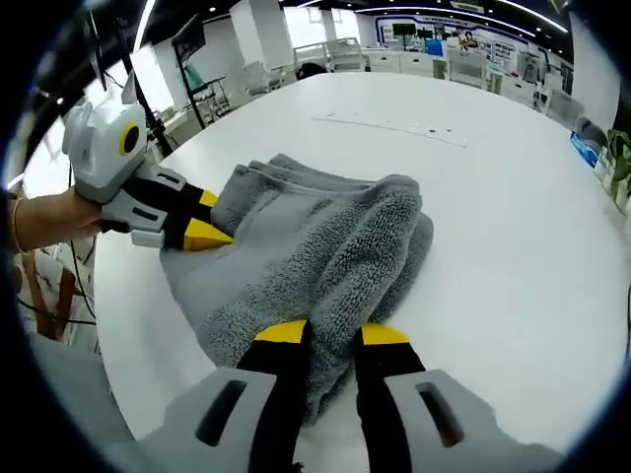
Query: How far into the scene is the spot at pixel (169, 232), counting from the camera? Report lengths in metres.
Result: 0.141 metres
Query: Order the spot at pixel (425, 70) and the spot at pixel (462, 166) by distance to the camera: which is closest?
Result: The spot at pixel (462, 166)
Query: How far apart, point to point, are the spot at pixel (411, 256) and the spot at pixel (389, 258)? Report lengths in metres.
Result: 0.042 metres
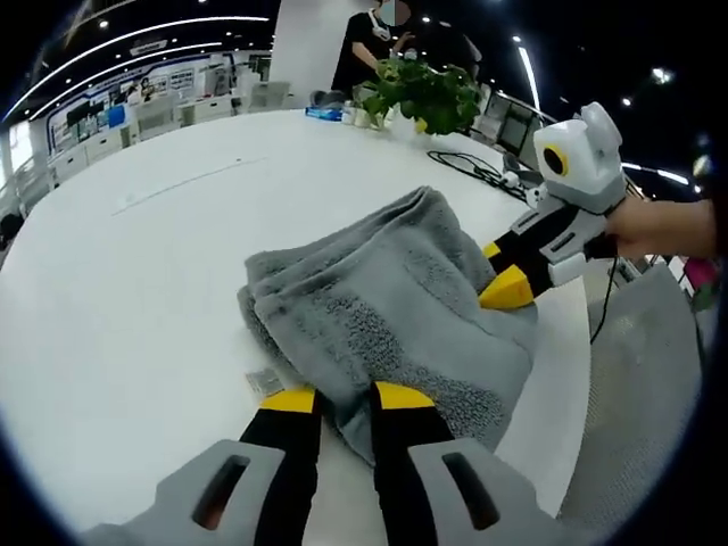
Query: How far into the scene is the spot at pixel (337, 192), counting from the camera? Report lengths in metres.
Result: 0.304 metres
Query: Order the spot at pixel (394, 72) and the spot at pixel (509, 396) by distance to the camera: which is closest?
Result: The spot at pixel (509, 396)
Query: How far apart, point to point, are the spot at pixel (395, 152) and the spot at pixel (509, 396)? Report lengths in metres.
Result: 0.551 metres
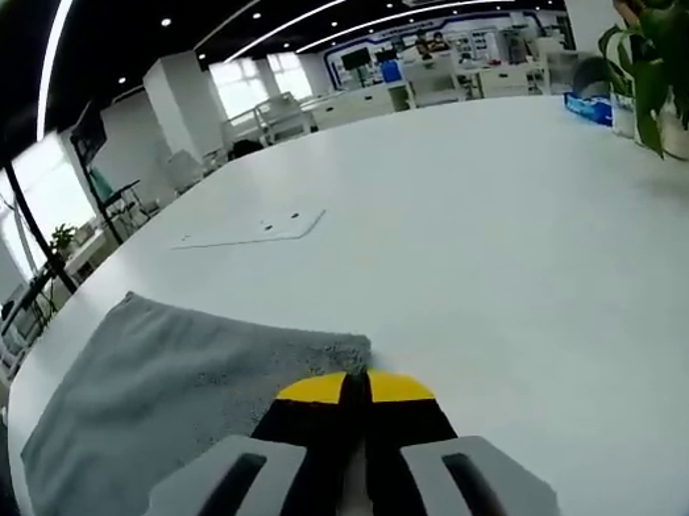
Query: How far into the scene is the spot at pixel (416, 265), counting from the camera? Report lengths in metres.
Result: 0.187 metres
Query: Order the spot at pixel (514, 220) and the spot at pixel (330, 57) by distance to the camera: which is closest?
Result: The spot at pixel (514, 220)
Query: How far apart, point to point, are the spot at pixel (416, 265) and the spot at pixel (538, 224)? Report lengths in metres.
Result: 0.100 metres
